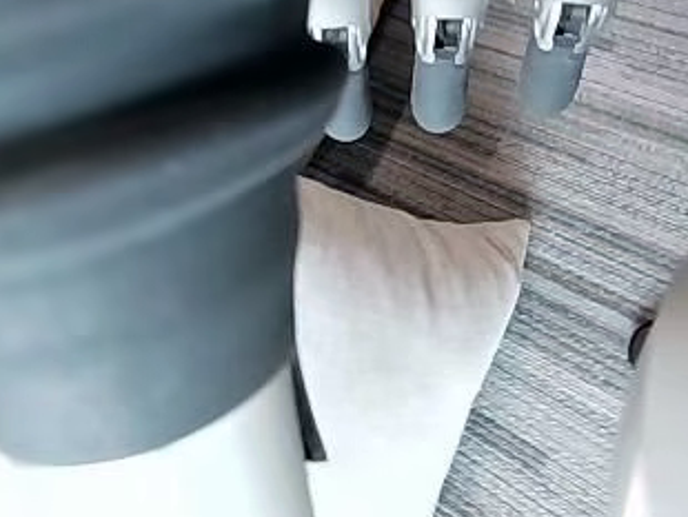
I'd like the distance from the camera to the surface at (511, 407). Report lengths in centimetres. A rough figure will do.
I'd estimate 59 cm.

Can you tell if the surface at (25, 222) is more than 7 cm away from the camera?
Nope.

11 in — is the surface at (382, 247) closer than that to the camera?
Nope.

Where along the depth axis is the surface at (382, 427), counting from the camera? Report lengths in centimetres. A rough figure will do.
The depth is 50 cm.

